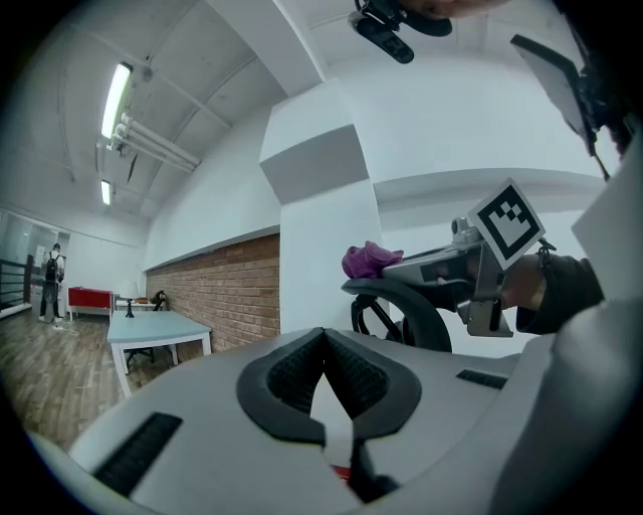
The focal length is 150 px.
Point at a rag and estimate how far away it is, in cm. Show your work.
Pixel: (370, 258)
Edge pixels: (343, 260), (402, 260)
Size in the image = 402 - 343 = 59 px
True size: about 7.8 cm
Distance from the camera = focal length * true size / size in the image = 150 * 7.8 / 59 = 19.8 cm
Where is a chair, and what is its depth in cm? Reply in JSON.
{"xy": [405, 305], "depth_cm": 14.1}
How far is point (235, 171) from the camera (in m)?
1.045
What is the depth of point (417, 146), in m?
0.464
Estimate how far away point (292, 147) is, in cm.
48.8
